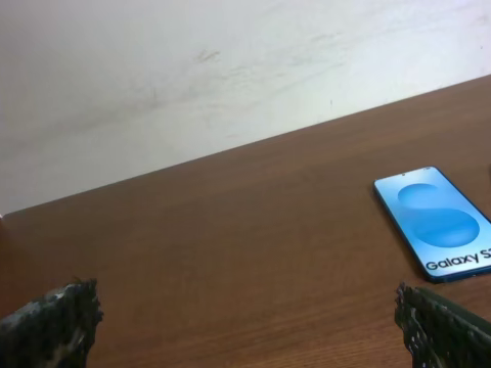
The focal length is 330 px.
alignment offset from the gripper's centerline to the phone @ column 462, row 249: Right by 17.9 centimeters, down by 10.3 centimeters.
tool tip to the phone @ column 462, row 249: 26.0 centimeters.
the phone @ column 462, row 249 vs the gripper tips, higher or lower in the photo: Higher.
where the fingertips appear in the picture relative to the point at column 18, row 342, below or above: Above.
